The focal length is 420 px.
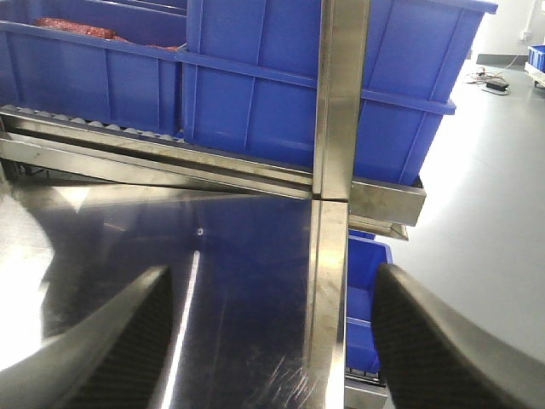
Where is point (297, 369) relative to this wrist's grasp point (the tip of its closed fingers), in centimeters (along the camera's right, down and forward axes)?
(2.5, 14.6, 29.7)

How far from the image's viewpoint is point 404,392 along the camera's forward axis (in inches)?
3.86

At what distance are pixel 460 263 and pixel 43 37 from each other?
5.165ft

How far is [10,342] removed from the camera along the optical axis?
0.441 metres

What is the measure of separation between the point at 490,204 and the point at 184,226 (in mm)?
1841

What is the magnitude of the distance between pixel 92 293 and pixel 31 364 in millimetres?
477

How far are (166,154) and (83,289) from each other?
32.1cm

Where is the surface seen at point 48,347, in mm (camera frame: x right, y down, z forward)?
(-40, 28, 76)

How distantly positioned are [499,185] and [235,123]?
1.940m

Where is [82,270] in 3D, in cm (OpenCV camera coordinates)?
(-24.3, 10.2, 54.1)

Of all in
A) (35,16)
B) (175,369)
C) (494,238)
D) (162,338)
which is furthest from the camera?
(494,238)

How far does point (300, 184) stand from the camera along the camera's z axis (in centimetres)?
76.0

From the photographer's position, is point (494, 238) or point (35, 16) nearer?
point (35, 16)

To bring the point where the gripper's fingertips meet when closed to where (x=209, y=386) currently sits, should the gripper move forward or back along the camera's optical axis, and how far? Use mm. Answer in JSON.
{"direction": "forward", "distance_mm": 281}

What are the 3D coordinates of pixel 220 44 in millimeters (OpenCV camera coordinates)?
(-88, -245, 709)

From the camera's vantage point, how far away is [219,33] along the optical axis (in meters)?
0.699

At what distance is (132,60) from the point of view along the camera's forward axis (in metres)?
0.782

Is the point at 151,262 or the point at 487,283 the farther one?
the point at 487,283

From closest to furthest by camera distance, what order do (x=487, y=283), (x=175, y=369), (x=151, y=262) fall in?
(x=175, y=369) < (x=151, y=262) < (x=487, y=283)

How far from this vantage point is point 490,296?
149.9 cm

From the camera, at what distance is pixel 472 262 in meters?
1.661

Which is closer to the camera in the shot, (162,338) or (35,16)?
(162,338)

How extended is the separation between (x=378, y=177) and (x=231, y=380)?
1.605 ft

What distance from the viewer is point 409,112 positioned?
0.714 metres

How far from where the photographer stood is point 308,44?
0.682m

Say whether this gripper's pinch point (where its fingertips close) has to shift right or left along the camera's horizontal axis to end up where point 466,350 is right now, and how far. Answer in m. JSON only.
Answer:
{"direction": "right", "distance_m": 0.034}

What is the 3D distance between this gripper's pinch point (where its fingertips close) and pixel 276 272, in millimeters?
429
